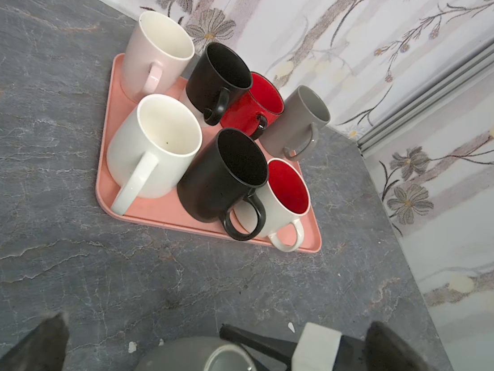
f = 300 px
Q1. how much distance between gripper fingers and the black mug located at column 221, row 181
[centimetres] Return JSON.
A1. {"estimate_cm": 25.5}

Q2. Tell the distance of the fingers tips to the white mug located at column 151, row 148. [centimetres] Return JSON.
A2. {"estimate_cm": 22.9}

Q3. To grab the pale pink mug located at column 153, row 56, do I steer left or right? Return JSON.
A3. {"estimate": "left"}

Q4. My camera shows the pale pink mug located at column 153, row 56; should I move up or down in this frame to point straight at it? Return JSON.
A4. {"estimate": "up"}

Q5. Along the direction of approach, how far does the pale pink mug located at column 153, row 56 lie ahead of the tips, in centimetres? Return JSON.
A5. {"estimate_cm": 32.6}

